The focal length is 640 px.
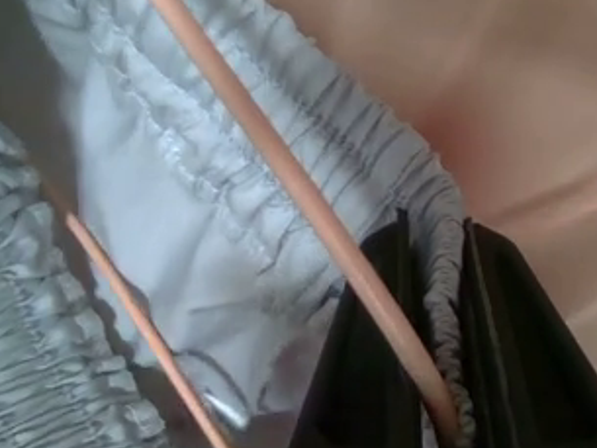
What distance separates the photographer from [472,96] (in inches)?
20.68

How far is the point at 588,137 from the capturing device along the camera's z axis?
21.23 inches

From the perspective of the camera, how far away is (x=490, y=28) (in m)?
0.463

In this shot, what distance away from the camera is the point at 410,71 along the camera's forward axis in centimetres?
51.1

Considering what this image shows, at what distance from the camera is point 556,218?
0.650m

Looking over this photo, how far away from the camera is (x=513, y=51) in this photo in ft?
1.565

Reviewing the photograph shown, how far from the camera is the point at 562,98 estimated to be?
50.8 cm
